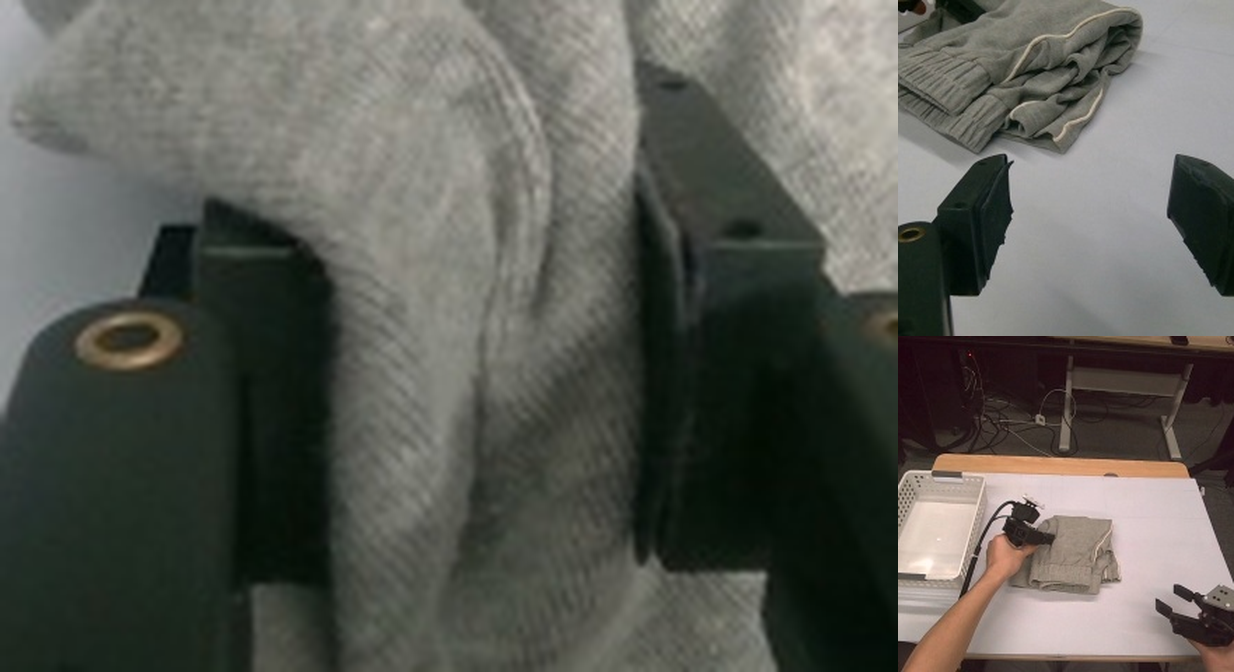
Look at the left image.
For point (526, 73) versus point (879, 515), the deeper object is point (526, 73).
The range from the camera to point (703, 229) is 0.087 metres.
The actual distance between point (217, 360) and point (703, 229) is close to 0.036 metres.
